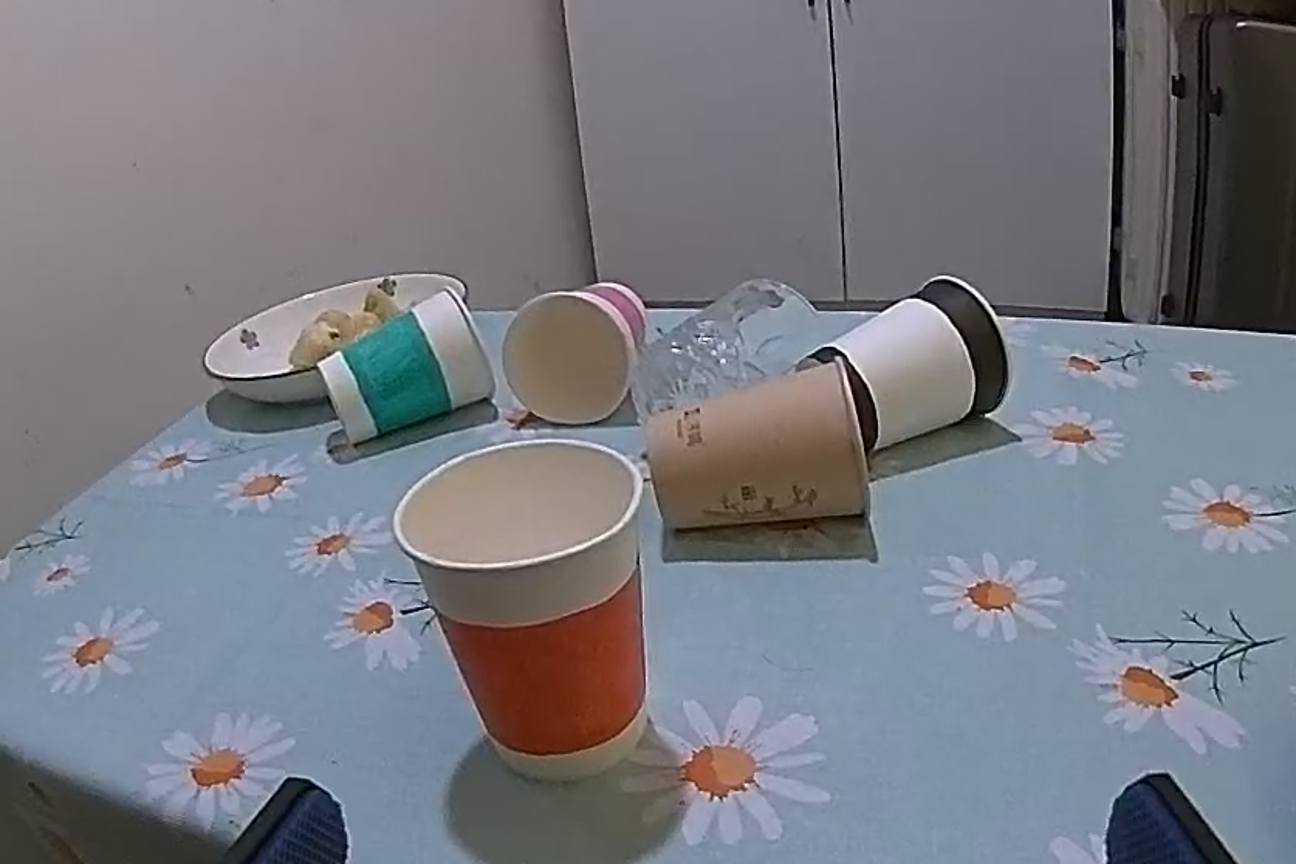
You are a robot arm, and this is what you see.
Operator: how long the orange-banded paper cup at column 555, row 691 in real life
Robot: 10.6 cm
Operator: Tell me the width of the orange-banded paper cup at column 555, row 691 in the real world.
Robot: 6.0 cm
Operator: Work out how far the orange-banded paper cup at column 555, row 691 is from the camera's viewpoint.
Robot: 27.5 cm
